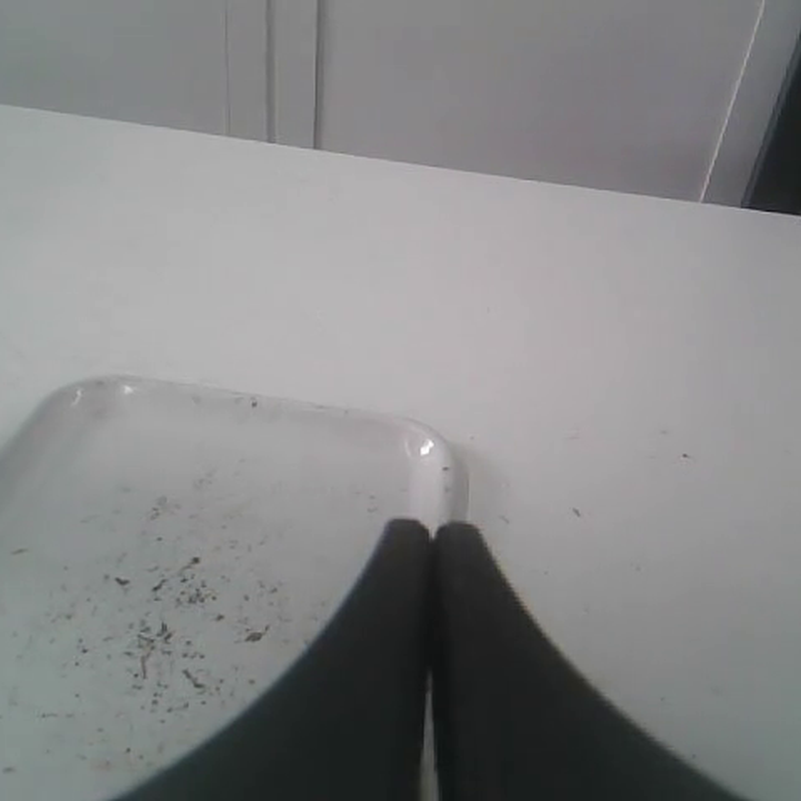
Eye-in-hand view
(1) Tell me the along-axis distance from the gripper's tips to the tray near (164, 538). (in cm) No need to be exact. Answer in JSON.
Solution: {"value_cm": 19}
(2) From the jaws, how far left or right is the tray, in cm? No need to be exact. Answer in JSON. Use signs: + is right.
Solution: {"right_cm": -10}
